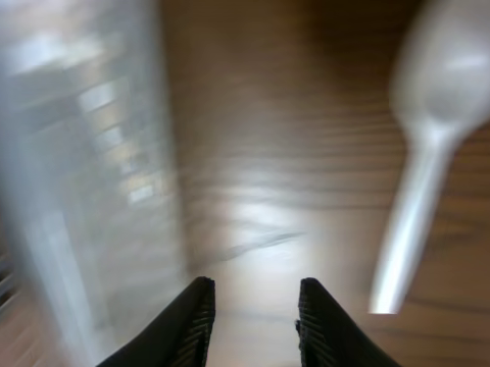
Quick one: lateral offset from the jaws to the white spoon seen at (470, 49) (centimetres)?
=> right by 8.5 centimetres
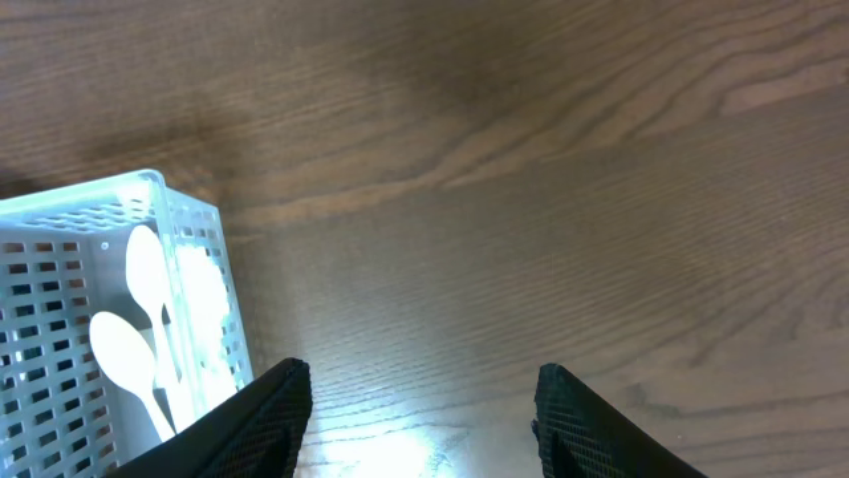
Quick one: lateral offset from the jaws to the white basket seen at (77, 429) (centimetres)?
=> left by 23.1 centimetres
